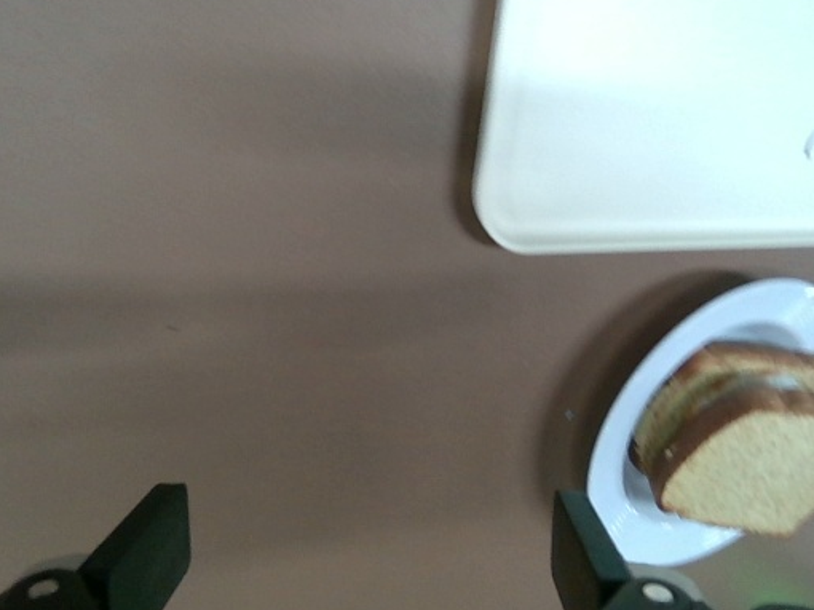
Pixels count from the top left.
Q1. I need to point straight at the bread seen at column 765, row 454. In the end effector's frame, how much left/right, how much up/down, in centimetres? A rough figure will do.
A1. You'd move 22 centimetres to the right and 5 centimetres down.

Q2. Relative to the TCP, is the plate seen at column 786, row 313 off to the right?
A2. yep

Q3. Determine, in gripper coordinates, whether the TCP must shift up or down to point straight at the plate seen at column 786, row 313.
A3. It's up.

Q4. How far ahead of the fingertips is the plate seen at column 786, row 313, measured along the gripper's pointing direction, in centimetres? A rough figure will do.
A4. I'd say 23 centimetres.

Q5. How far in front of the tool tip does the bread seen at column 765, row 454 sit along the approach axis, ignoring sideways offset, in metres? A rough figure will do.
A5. Something like 0.20 metres.

